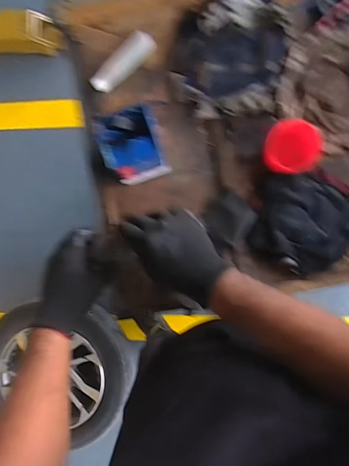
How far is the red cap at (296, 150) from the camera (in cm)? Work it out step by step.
Opposite edges: (262, 147), (323, 147)
True span ≈ 8.7 cm
Span in pixels = 323 - 262 = 61 px
Focal length ≈ 340 px
Depth = focal length · true span / span in pixels = 340 · 8.7 / 61 = 48.5 cm
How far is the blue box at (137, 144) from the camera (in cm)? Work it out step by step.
Opposite edges: (119, 110), (143, 182)
True span ≈ 11.4 cm
Span in pixels = √((143 - 119)² + (182 - 110)²) = 76 px
Depth = focal length · true span / span in pixels = 340 · 11.4 / 76 = 51.0 cm
